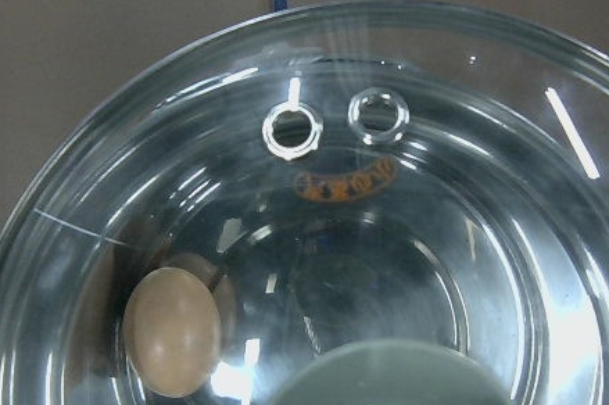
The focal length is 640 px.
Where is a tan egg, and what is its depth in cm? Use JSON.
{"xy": [171, 315], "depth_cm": 24.8}
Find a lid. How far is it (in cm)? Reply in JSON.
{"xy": [544, 211], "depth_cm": 24.1}
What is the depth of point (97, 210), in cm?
20.1
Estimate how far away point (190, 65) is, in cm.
18.9
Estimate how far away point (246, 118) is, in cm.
21.2
